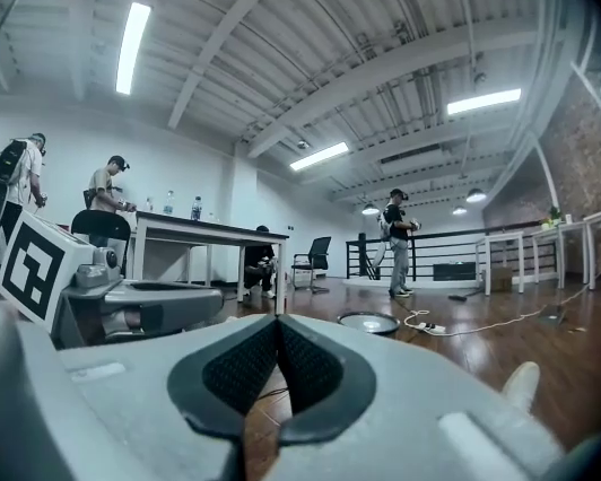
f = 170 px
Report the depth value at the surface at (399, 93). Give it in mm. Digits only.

1959

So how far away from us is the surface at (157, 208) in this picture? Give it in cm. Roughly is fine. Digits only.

209

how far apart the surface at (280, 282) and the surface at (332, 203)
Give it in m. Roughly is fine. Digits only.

4.98

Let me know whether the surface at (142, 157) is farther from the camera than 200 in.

Nope.

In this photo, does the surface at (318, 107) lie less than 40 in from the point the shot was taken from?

Nope.

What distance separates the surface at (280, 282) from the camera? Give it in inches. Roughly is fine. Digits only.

59

